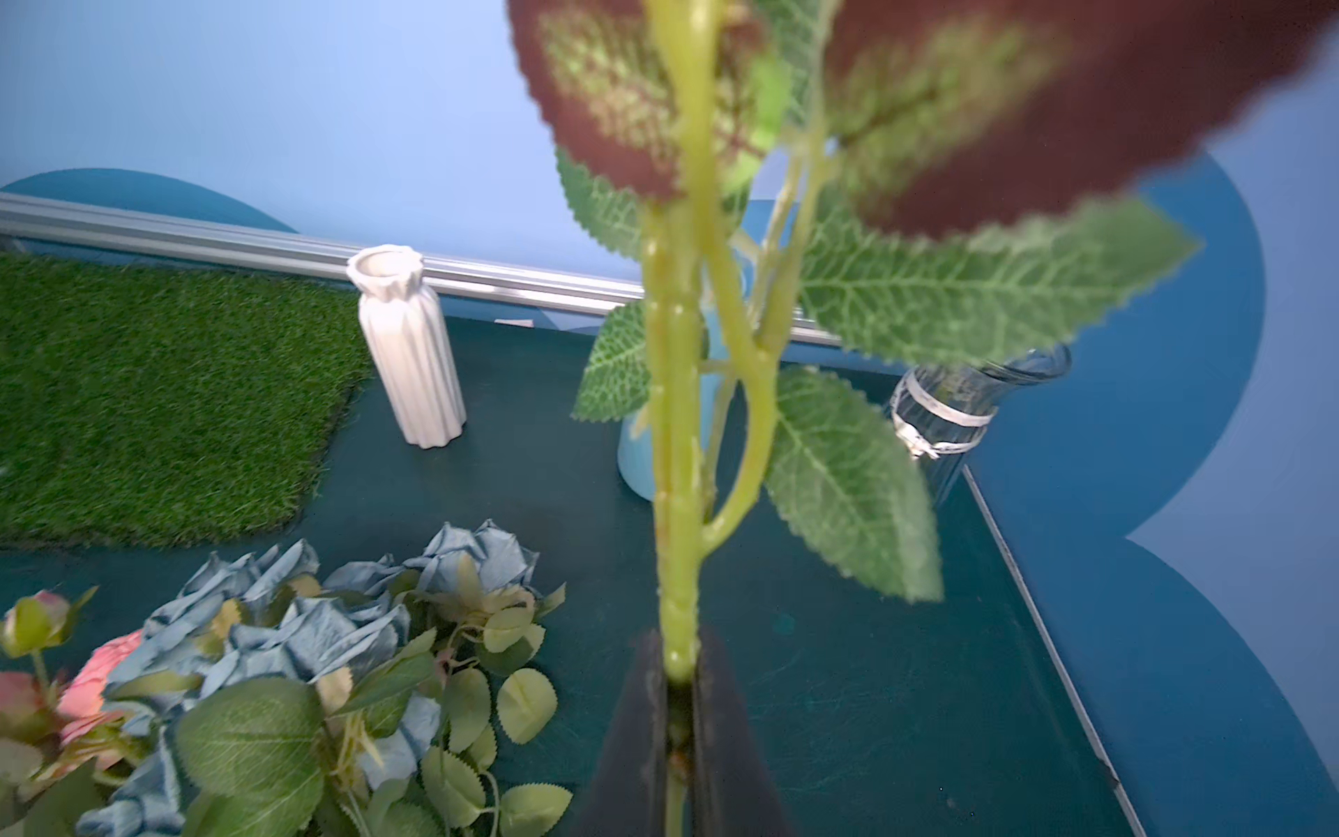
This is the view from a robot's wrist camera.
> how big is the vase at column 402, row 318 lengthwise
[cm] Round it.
17
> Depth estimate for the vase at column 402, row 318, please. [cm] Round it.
37
